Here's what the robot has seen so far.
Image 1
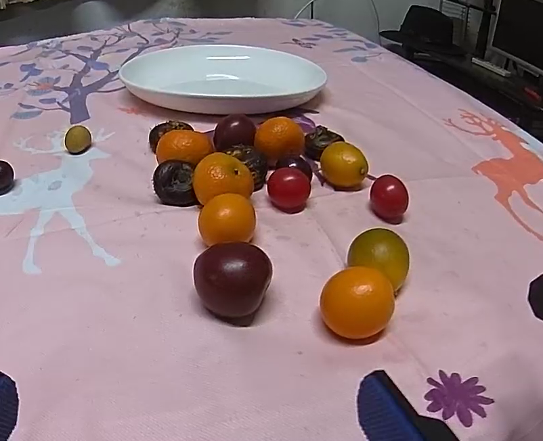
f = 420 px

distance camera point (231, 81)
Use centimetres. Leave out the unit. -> 53.6
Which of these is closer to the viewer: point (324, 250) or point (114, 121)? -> point (324, 250)
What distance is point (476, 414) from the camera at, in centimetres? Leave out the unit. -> 16.1
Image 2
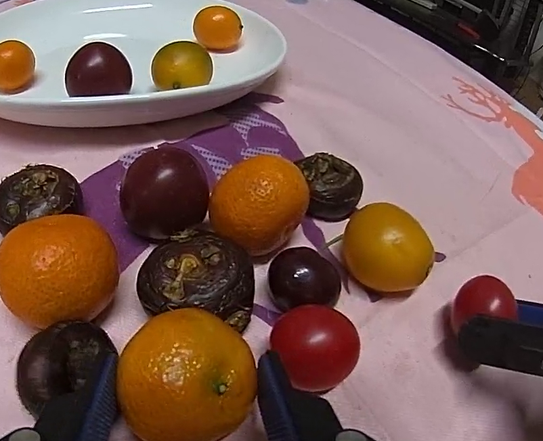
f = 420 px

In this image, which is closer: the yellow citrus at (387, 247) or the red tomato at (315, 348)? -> red tomato
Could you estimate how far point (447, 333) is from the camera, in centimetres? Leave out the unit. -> 17.1
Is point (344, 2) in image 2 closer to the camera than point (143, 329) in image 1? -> No.
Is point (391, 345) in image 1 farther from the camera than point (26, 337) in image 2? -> Yes.
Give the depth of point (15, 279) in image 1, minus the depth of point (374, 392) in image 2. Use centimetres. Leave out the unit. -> 7.7
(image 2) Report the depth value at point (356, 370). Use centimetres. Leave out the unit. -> 14.9
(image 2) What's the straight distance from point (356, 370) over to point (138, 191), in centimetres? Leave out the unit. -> 11.0
